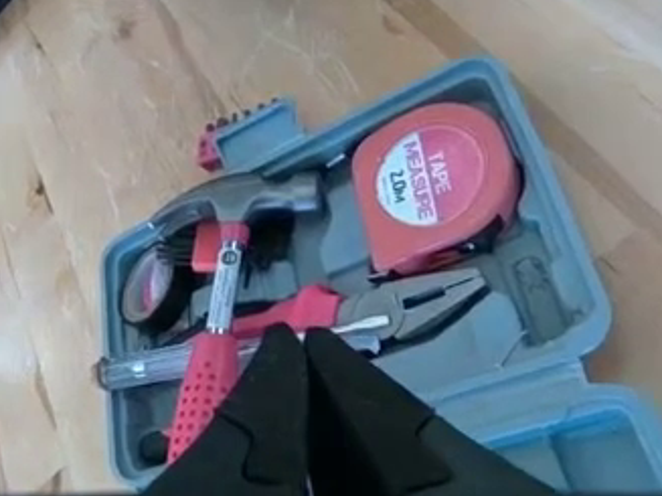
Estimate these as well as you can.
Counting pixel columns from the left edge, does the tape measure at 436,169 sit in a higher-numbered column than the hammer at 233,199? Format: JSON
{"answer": "yes"}

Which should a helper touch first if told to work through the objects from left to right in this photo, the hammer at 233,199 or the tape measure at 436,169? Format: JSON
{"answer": "the hammer"}

